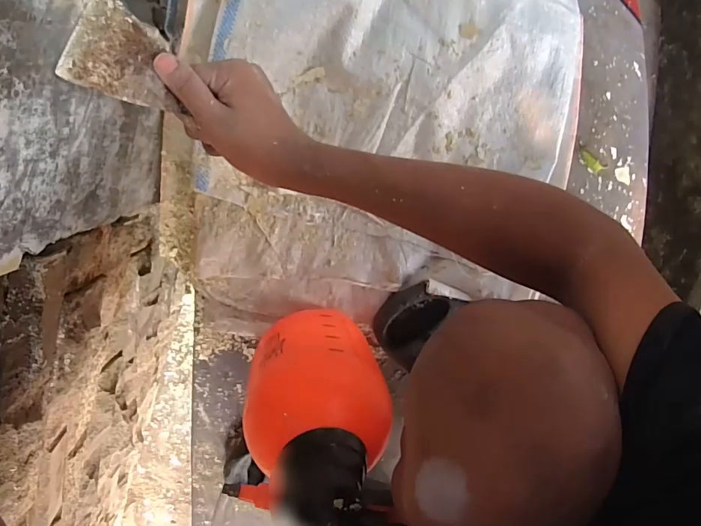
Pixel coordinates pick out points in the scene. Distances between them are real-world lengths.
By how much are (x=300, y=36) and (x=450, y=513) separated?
17.22 inches

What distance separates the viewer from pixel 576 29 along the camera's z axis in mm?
483

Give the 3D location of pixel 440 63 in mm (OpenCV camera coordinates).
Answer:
(108, -208, 465)

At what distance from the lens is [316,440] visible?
34.5 centimetres

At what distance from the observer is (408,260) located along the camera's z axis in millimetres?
555

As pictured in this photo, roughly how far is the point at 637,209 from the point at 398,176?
0.486 meters

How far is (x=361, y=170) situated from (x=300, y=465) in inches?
8.61

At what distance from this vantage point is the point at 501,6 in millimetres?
453

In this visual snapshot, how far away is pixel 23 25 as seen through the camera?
6.79 inches

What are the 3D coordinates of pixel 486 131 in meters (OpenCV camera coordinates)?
(0.166, -0.145, 0.511)

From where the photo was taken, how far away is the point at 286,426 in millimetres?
359

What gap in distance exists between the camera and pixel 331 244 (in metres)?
0.553

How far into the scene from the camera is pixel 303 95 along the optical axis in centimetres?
47.4

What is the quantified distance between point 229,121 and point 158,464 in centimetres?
131.3

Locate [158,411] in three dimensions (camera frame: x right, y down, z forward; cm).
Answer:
(-53.5, 45.3, 122.7)

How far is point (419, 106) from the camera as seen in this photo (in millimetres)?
482

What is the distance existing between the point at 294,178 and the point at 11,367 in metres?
0.284
